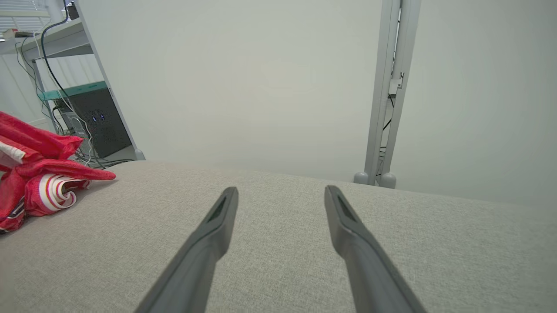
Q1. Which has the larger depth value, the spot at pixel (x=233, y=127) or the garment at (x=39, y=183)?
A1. the spot at pixel (x=233, y=127)

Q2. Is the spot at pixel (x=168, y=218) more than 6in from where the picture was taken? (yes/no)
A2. yes

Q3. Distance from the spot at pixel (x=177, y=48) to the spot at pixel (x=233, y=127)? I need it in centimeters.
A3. 28.8cm

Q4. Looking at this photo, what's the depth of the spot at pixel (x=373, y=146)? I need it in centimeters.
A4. 57.8cm

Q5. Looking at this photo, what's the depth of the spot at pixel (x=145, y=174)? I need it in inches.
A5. 17.7in

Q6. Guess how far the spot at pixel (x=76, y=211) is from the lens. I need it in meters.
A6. 0.338m

